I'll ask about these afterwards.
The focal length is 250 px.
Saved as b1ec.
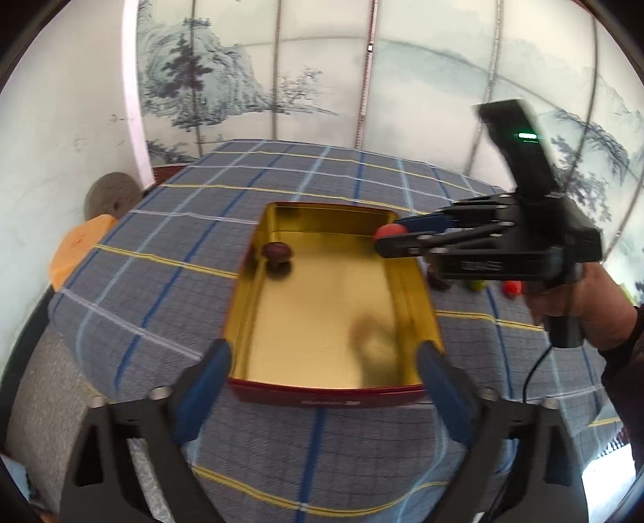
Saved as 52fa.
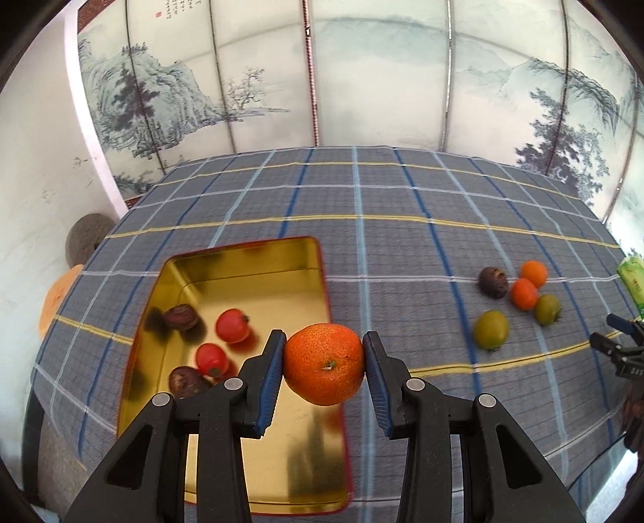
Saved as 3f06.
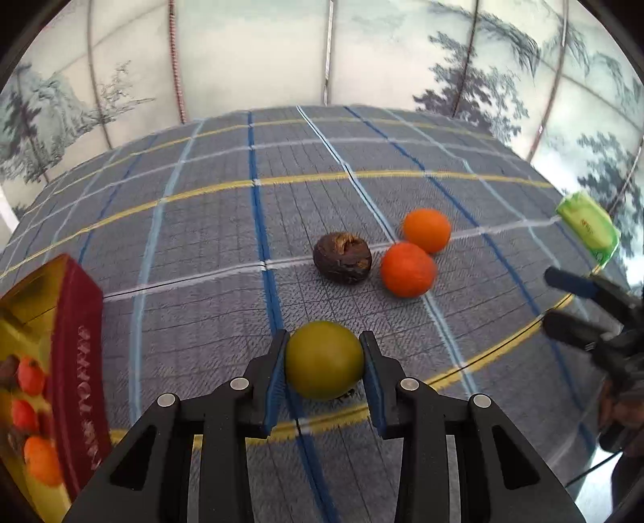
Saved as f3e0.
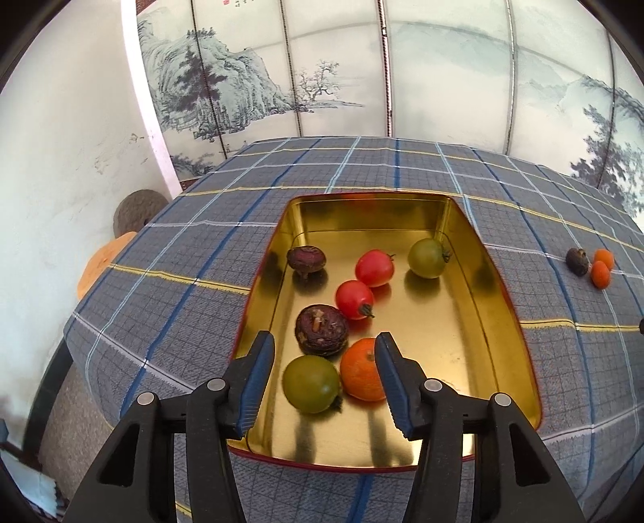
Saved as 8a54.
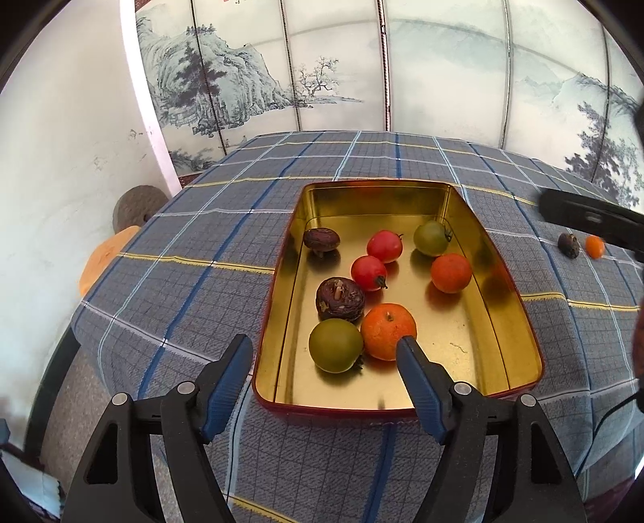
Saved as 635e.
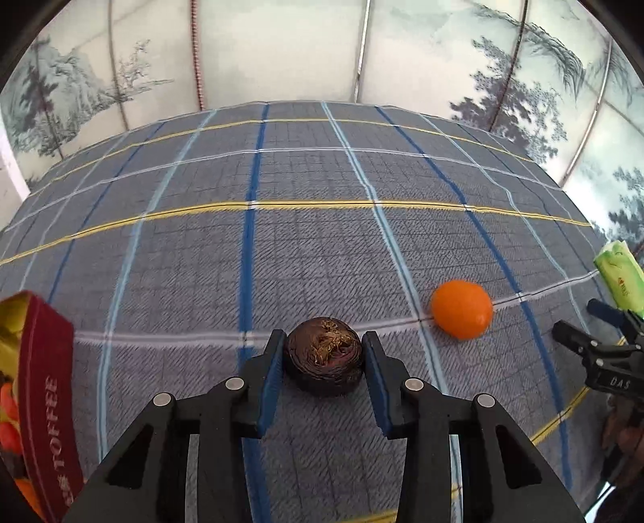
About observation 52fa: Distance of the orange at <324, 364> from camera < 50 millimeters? no
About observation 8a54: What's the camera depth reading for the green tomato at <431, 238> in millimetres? 216 millimeters
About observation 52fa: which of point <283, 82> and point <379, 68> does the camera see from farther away point <283, 82>
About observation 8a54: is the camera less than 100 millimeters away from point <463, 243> no
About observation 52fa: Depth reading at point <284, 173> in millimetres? 467 millimeters
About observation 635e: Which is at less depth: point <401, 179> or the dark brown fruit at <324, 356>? the dark brown fruit at <324, 356>
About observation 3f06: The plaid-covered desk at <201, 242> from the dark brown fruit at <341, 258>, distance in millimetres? 116 millimeters
